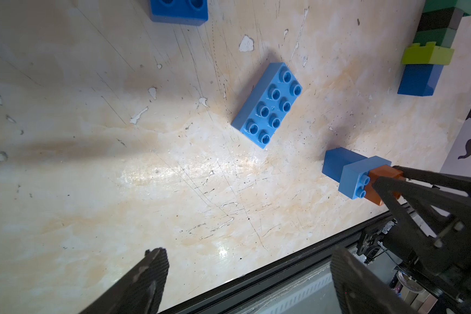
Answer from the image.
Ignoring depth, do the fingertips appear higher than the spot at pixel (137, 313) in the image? Yes.
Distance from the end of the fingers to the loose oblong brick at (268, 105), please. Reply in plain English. The gap from the gripper tips to the loose oblong brick at (268, 105) is around 4.3 inches.
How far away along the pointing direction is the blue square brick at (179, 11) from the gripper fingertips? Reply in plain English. Along where the gripper points, the separation between its tips and the blue square brick at (179, 11) is 2.6 inches.
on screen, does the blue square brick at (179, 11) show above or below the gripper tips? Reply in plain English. The blue square brick at (179, 11) appears above the gripper tips in the image.
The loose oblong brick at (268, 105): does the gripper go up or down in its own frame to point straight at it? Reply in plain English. In gripper coordinates, the vertical direction toward the loose oblong brick at (268, 105) is up.
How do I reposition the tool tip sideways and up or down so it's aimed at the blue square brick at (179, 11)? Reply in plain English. Aligning the claw with the blue square brick at (179, 11) in the gripper's own frame takes 1.5 inches left and 4.3 inches up.
